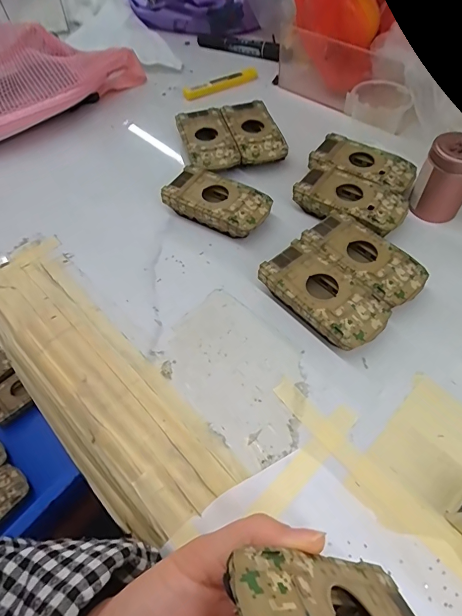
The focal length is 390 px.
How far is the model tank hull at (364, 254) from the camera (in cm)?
32.3
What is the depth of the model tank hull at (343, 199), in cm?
36.1
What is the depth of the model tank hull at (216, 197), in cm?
36.8
